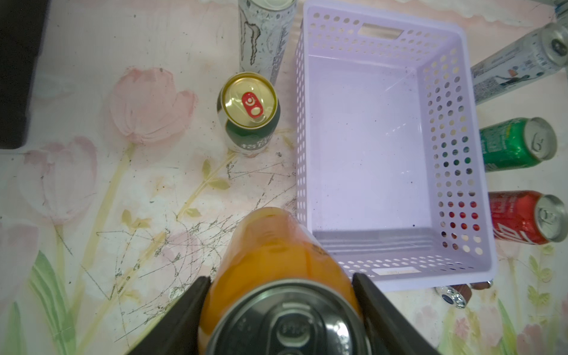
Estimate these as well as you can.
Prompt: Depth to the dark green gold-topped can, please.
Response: Approximately 0.191 meters

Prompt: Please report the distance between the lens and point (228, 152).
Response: Approximately 0.295 meters

